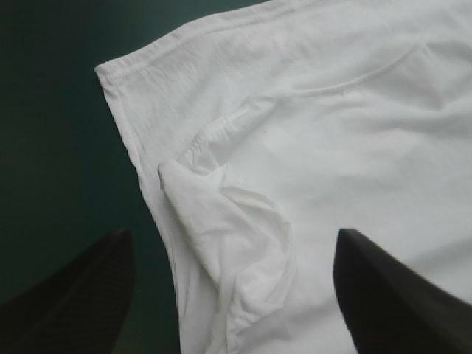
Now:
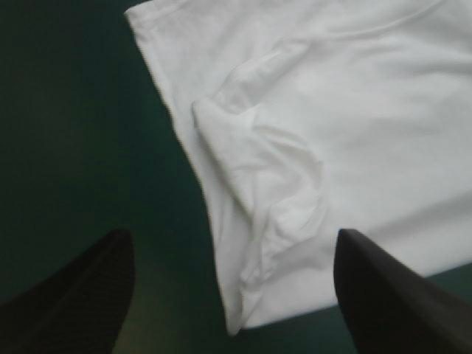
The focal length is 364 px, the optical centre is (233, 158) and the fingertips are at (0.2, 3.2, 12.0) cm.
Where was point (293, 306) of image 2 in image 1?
out of view
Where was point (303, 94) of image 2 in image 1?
[270, 151]
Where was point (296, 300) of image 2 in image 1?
out of view
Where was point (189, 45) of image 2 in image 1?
[158, 102]
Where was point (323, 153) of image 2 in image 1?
[290, 214]
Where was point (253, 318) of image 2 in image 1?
out of view
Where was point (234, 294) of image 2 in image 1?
out of view
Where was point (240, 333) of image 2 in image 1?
out of view
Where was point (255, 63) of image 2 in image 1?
[224, 122]
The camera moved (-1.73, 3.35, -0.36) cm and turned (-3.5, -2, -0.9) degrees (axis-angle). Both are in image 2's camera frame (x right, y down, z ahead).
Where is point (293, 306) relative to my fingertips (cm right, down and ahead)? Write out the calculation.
Match in image 1: out of view, so can't triangulate
Estimated depth: about 30.2 cm
Right of the camera = (x - centre x) * depth / focal length = (293 - 233) * 30.2 / 364 = 5.0 cm
Down from the camera = (y - centre y) * depth / focal length = (306 - 158) * 30.2 / 364 = 12.3 cm
From the fingertips = (right, down, depth) - fingertips = (5.0, 12.3, 30.2) - (0.2, 3.2, 12.0) = (4.8, 9.1, 18.2) cm
If I closed now, would that point be between the fingertips? no
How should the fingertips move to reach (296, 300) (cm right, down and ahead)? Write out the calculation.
Match in image 1: out of view, so can't triangulate
Estimated depth: about 30.2 cm
Right of the camera = (x - centre x) * depth / focal length = (296 - 233) * 30.2 / 364 = 5.2 cm
Down from the camera = (y - centre y) * depth / focal length = (300 - 158) * 30.2 / 364 = 11.8 cm
From the fingertips = (right, down, depth) - fingertips = (5.2, 11.8, 30.2) - (0.2, 3.2, 12.0) = (5.0, 8.6, 18.2) cm
If I closed now, would that point be between the fingertips? no
